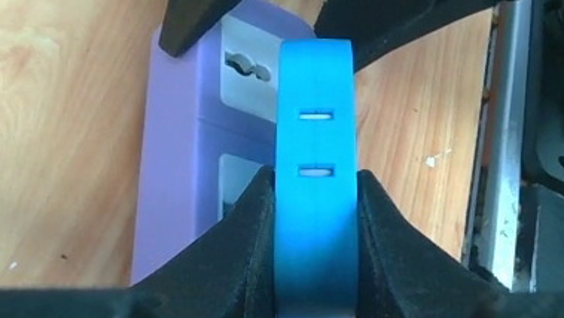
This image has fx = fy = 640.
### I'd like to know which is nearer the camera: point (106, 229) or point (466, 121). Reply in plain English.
It looks like point (106, 229) is nearer.

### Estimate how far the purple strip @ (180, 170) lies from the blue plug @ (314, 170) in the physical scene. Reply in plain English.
Straight line: 6.3 centimeters.

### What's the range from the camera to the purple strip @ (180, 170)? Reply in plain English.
Around 18.1 centimeters.

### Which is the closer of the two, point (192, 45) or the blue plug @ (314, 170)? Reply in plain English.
That's the blue plug @ (314, 170).

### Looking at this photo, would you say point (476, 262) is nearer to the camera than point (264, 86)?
no

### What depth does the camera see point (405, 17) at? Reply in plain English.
Approximately 19.4 centimeters.

